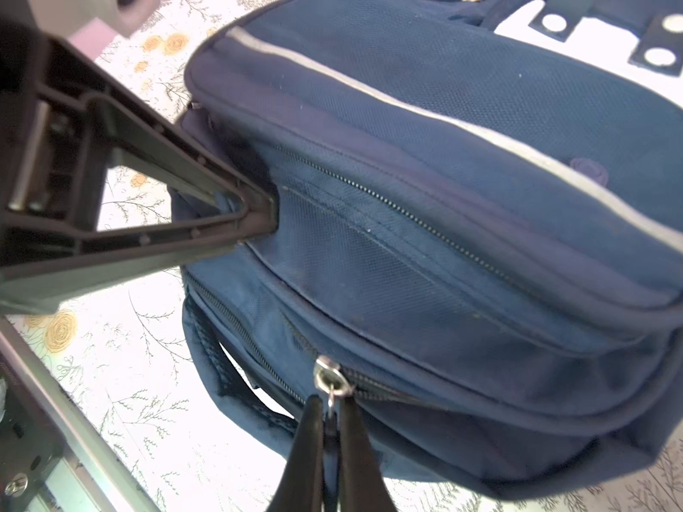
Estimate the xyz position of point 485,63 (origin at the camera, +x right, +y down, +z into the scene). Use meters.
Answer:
(0.065, -0.082, 0.131)

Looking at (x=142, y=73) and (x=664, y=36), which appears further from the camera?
(x=142, y=73)

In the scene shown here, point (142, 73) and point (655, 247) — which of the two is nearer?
point (655, 247)

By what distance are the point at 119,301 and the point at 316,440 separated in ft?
0.970

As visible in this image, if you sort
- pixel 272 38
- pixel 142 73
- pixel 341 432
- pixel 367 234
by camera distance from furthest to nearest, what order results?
pixel 142 73
pixel 272 38
pixel 367 234
pixel 341 432

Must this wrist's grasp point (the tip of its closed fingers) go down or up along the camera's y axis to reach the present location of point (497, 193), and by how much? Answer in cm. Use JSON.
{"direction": "up", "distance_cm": 6.8}

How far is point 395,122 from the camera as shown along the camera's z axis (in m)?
0.111

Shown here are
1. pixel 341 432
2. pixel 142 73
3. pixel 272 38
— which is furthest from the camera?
pixel 142 73

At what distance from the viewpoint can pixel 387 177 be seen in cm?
9.3

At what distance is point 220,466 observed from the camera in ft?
0.728

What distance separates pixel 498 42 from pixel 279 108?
0.109 metres

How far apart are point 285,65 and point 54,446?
336 millimetres

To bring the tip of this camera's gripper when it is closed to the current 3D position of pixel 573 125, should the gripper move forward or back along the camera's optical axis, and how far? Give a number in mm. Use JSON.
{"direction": "forward", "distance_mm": 20}

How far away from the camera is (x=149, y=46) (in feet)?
1.256

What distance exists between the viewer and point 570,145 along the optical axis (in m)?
0.111

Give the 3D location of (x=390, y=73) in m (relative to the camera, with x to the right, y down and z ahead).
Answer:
(0.023, -0.079, 0.132)

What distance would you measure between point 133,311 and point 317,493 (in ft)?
0.943

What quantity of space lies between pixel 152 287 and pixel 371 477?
0.287m

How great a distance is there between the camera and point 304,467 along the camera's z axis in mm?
65

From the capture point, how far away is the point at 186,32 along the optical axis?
0.379 meters

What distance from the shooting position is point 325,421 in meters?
0.083

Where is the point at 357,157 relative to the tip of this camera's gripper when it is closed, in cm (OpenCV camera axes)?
(1.0, -8.0, 0.2)

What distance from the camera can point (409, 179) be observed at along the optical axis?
9.3 centimetres

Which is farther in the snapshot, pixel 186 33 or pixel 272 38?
pixel 186 33

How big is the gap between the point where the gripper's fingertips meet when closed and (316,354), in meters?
0.024

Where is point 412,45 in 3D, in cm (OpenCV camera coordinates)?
(3.5, -9.7, 14.0)

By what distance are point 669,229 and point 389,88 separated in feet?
0.353
